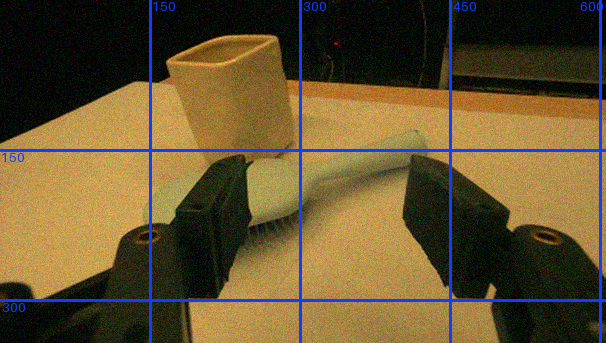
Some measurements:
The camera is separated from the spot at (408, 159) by 25.8 centimetres.
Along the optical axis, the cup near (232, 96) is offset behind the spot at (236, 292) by 5.0 centimetres.
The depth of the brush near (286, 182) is 21.9 centimetres.
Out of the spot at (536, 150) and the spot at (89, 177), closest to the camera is the spot at (536, 150).
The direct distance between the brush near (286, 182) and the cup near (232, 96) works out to 8.5 centimetres.
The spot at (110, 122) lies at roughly 45.7 centimetres from the camera.
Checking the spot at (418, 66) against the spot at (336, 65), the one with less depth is the spot at (418, 66).
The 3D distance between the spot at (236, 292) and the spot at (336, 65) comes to 192.4 centimetres.
